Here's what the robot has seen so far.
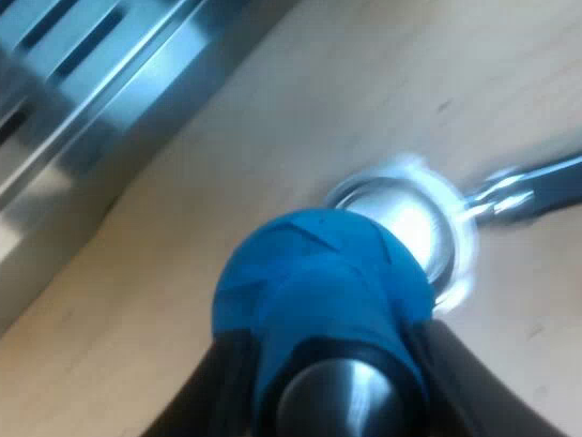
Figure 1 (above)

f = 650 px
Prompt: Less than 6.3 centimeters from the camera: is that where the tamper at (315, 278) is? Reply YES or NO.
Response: NO

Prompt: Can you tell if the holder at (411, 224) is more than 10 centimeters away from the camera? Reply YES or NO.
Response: YES

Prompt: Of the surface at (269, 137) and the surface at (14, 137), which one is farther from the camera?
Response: the surface at (269, 137)

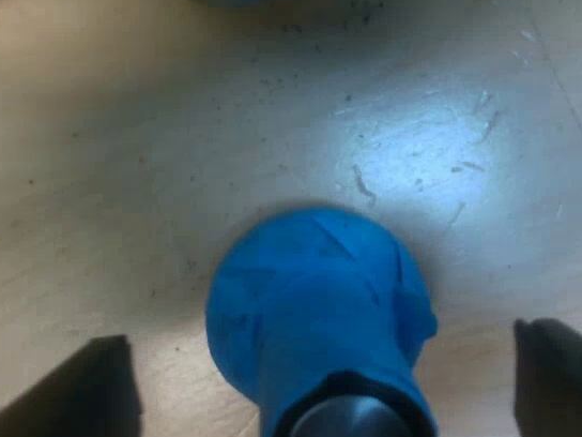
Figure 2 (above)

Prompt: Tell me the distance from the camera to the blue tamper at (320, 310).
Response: 11.0 centimeters

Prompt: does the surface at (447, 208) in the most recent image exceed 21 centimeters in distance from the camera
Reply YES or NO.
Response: NO

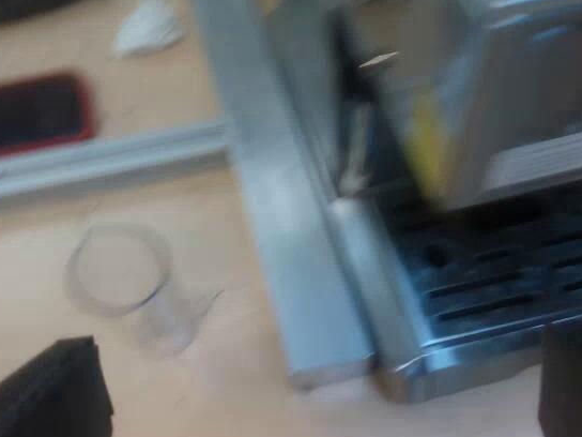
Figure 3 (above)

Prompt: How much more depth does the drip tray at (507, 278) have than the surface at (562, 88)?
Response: 20.6 centimeters

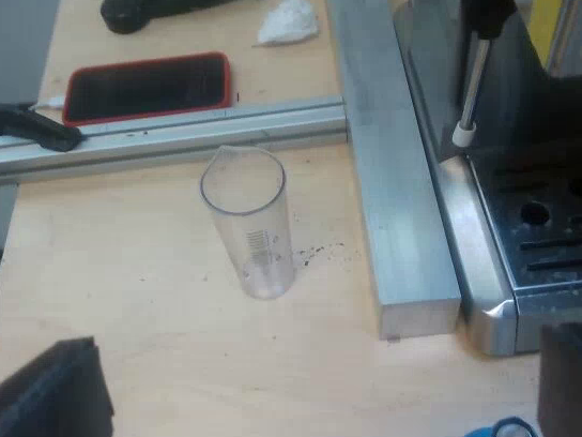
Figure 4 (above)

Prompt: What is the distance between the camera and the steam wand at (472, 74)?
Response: 38.8 centimeters

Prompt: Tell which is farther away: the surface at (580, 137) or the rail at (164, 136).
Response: the rail at (164, 136)

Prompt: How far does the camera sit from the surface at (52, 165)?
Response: 55.2 centimeters

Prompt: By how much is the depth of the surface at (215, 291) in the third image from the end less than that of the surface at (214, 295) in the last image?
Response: 33.9 centimeters

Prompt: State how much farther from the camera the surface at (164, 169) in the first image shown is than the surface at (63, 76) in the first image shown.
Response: 5.5 centimeters

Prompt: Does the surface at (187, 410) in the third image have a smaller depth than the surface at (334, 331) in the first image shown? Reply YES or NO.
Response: NO

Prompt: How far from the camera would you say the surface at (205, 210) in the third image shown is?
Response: 49.1 centimeters

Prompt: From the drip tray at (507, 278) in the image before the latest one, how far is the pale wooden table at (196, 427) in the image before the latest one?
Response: 21.7 centimeters

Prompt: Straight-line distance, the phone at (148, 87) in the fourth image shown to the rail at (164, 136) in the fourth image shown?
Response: 7.9 centimeters

